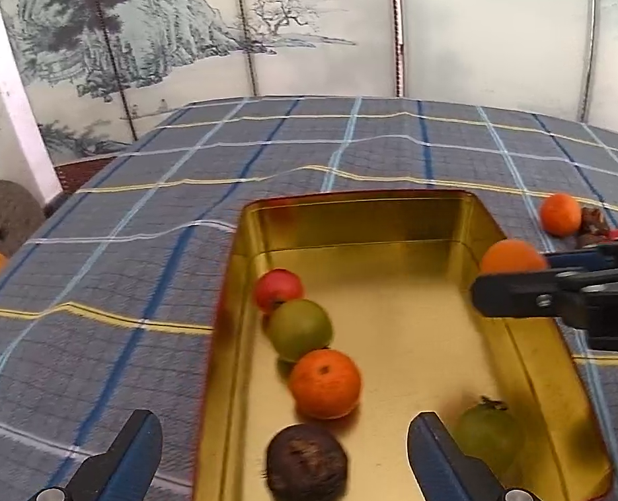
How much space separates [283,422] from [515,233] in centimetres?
25.6

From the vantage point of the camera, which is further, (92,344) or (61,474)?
(92,344)

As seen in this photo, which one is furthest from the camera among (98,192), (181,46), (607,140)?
(181,46)

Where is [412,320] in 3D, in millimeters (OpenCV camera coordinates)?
(67, 44, 253)

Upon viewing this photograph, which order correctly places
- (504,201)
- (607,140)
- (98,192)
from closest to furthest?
(504,201), (98,192), (607,140)

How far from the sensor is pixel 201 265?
1.027 feet

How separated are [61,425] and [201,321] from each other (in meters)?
0.118

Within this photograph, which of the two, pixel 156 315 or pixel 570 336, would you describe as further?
pixel 156 315

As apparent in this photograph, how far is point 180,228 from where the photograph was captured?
1.121ft

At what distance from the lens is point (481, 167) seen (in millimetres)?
428

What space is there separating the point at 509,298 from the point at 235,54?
1.210 meters

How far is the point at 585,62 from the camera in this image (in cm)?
75.6

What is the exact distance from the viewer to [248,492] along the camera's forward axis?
169mm

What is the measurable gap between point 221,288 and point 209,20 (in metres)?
1.164

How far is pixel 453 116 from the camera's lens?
57.3 centimetres

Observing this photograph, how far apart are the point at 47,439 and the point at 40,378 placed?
0.053 metres

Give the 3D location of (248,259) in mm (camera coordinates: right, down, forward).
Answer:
(-43, 6, 287)

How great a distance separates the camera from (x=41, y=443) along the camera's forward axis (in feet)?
0.614

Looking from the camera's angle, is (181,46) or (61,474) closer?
(61,474)

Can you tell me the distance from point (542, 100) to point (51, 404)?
3.632ft

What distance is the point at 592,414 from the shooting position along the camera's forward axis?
135mm

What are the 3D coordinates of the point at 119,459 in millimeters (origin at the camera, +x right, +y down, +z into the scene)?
(-43, 47, 77)

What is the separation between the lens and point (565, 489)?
147 millimetres
